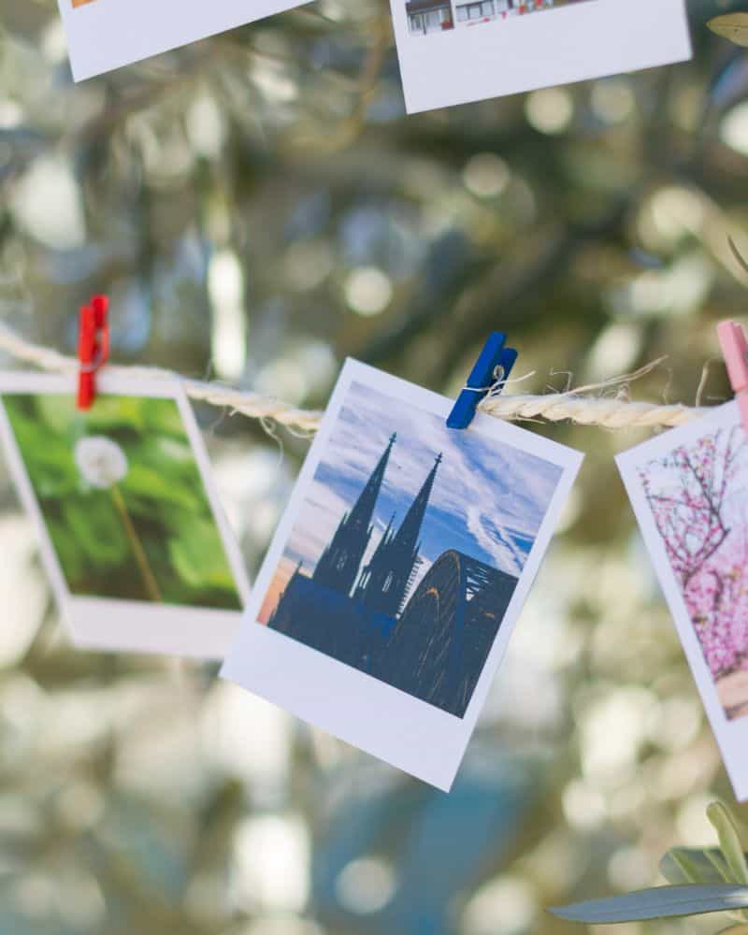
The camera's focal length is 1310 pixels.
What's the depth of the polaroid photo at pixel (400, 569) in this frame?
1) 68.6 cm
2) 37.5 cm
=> 2
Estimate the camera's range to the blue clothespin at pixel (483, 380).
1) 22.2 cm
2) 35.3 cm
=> 2
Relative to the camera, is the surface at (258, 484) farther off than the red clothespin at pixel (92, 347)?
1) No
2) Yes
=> 2
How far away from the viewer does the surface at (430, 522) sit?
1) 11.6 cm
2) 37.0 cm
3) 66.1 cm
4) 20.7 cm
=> 2
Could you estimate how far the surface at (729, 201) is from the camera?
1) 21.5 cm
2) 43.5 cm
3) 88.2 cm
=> 2
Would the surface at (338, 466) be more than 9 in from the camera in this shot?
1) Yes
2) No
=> 1
